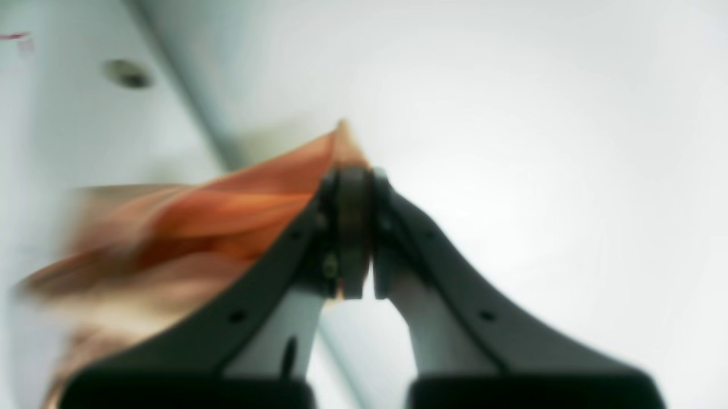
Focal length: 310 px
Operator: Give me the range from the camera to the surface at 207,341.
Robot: around 5.2 cm
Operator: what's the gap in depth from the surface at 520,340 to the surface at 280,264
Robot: around 2.1 cm
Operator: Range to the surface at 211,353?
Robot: around 5.0 cm
